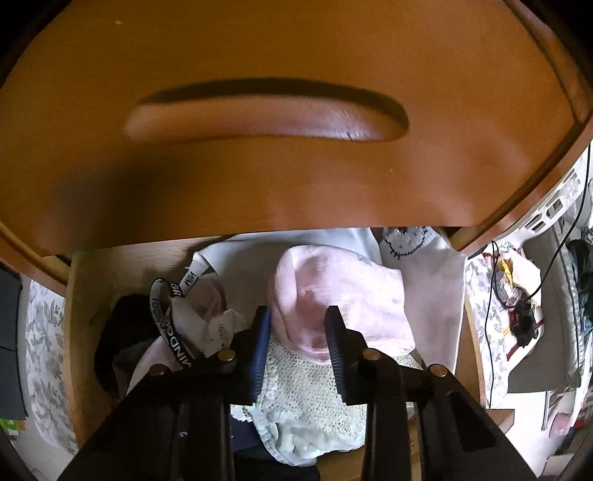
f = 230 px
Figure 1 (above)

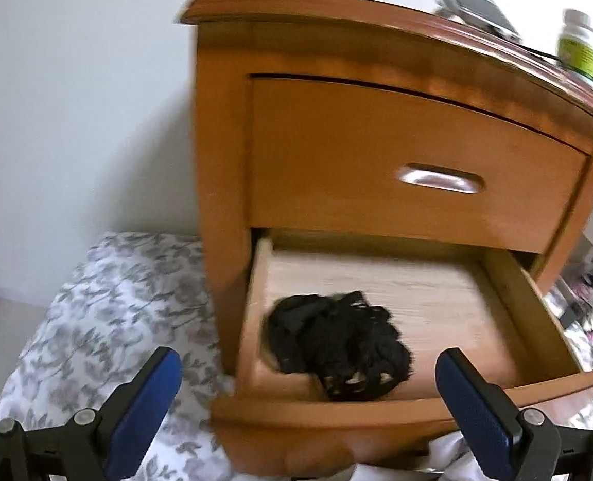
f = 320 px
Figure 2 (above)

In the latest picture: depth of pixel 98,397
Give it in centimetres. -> 38.8 cm, roughly.
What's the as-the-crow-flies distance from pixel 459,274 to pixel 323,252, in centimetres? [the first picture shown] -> ~12.0 cm
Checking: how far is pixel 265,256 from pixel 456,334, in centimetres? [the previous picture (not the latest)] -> It comes to 17.3 cm.
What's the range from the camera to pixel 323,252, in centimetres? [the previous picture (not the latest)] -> The depth is 15.2 cm.
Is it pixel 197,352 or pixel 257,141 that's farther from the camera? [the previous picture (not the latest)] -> Pixel 197,352, I'd say.
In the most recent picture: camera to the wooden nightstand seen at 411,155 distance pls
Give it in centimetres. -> Looks like 26.7 cm.
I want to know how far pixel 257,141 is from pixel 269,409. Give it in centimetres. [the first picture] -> That's roughly 11.6 cm.
